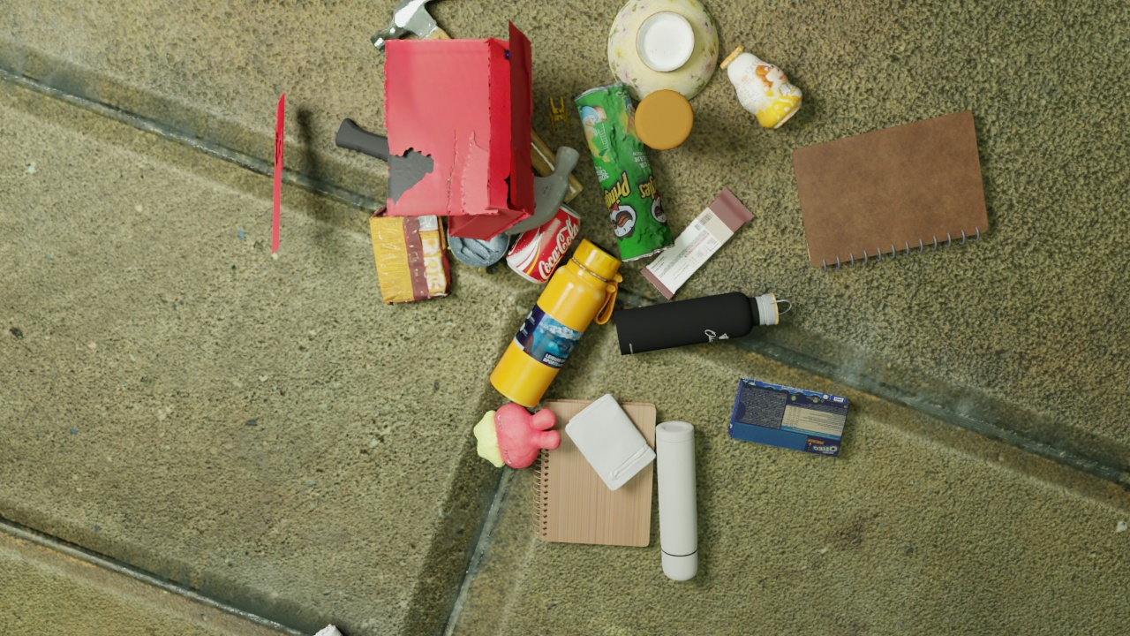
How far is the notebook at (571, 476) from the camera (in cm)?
115.5
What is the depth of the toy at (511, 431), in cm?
112.7
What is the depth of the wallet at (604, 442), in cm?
111.9
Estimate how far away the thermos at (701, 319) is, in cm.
107.9
